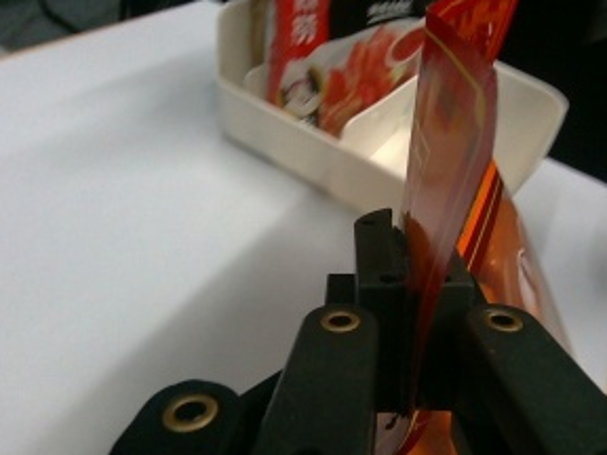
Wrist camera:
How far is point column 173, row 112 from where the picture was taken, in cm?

Roughly 37.7 centimetres.

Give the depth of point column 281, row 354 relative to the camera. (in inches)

9.5 inches, roughly.

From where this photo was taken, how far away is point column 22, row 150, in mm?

Depth: 316 millimetres.

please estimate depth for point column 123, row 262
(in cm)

Somewhere near 26.7 centimetres.

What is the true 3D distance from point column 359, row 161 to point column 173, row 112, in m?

Just about 0.170 metres.

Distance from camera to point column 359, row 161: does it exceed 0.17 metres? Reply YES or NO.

YES

